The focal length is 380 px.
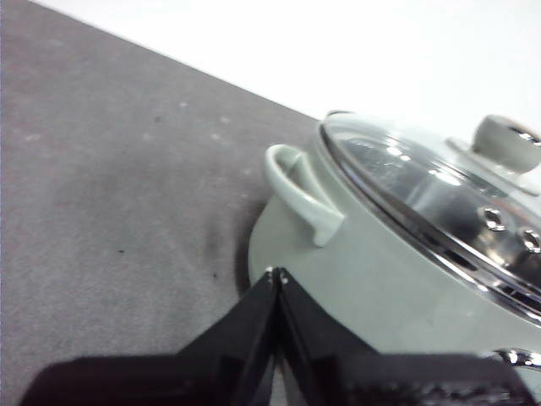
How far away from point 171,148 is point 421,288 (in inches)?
12.80

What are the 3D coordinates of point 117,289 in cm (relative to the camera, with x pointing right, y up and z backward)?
(-10.5, -5.7, -25.4)

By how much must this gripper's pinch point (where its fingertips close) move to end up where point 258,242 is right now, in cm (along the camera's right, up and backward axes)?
(-1.4, -0.3, -15.7)

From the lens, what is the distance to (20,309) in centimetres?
21.5

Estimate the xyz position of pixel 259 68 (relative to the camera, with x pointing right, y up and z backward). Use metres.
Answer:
(-0.034, 0.258, -0.736)

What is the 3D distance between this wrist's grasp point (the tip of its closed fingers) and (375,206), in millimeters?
88

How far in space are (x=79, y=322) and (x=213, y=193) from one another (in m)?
0.198

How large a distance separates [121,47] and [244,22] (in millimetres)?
215

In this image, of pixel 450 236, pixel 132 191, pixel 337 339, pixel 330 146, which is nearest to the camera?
pixel 337 339

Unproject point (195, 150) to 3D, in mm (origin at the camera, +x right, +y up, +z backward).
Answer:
(-97, 64, -457)

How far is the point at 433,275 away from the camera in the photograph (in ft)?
0.610

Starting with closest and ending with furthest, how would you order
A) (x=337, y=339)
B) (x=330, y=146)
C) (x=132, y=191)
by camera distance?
(x=337, y=339) → (x=330, y=146) → (x=132, y=191)

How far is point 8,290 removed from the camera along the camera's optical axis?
0.220 metres

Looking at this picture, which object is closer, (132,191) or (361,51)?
(132,191)

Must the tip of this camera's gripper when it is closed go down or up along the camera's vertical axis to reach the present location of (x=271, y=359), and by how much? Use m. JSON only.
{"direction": "down", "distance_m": 0.018}

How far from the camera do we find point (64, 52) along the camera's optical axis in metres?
0.508

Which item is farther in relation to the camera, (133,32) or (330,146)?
(133,32)

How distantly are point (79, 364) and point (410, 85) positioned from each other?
33.86 inches

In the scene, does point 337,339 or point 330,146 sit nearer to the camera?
point 337,339

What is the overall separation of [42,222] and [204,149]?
0.748 ft

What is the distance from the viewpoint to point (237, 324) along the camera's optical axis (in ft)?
0.298

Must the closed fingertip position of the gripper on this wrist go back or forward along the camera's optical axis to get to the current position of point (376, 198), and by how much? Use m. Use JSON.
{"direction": "forward", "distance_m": 0.068}

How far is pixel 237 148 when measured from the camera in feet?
1.691

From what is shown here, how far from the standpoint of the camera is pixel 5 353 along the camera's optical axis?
7.63 inches

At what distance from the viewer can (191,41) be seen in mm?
685

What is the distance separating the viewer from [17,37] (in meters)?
0.483

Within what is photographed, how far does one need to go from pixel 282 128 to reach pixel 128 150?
0.318 meters
